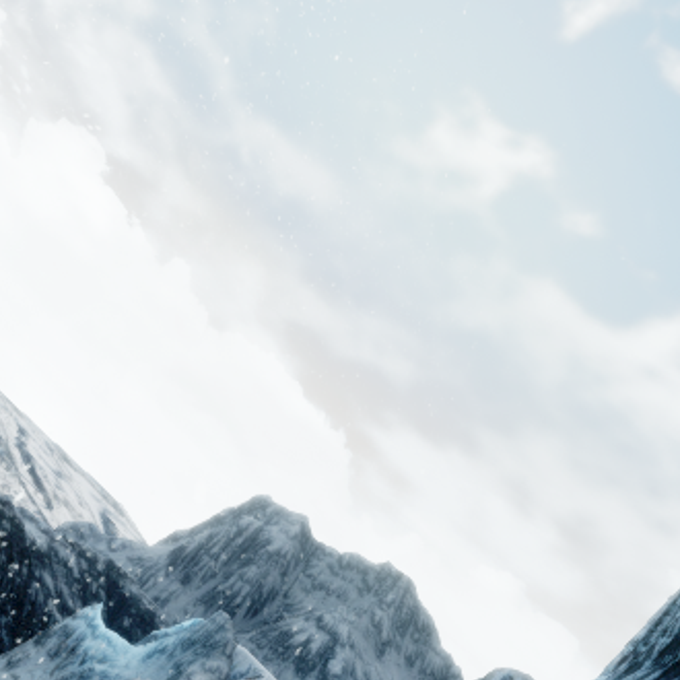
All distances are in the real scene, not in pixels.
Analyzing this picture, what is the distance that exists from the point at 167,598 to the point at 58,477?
25.9 metres

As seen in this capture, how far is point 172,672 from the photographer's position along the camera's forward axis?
49.6ft

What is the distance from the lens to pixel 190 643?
621 inches

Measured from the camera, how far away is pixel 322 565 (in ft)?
130

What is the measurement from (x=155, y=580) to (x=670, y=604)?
2411 centimetres

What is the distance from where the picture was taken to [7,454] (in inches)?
1810

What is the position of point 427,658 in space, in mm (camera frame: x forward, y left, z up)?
(38750, -4290, -16185)

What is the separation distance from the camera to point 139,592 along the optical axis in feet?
95.3

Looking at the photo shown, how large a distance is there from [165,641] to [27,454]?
136 ft

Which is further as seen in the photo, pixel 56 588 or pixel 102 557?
pixel 102 557

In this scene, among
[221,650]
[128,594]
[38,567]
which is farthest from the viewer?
[128,594]

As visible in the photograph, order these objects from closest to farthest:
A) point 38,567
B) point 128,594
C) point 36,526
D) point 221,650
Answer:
point 221,650
point 38,567
point 36,526
point 128,594

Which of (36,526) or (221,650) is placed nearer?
(221,650)

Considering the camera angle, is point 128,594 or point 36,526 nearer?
point 36,526

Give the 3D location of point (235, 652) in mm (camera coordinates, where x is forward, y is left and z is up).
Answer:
(16352, 2502, -6890)

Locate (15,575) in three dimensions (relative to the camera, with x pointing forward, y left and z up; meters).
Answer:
(20.97, 10.07, -7.00)

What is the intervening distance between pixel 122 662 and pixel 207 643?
1845mm

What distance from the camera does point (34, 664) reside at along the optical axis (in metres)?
14.9

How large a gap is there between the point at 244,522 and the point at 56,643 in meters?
24.3

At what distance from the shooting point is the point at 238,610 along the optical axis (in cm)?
3511

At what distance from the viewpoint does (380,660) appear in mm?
36410

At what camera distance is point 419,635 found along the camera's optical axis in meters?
39.3

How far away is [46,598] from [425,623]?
2366 cm
